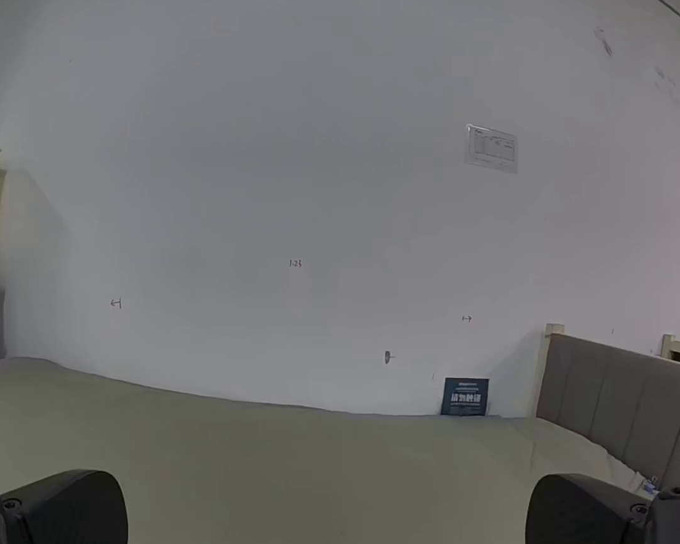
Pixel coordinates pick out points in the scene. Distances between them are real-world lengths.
1. Calculate the distance from the spot at (534,411) to the spot at (460,314). Reply in plain English.
About 47.9 centimeters apart.
2. What distance separates the spot at (170,125) from the camera? Reply in plain English.
Maybe 116.4 centimeters.
3. The spot at (136,484) vs the spot at (273,154): is the first one farther from the camera?
no
4. What's the range from the camera to the spot at (460,314)? Reply in plain English.
Maybe 122.4 centimeters.
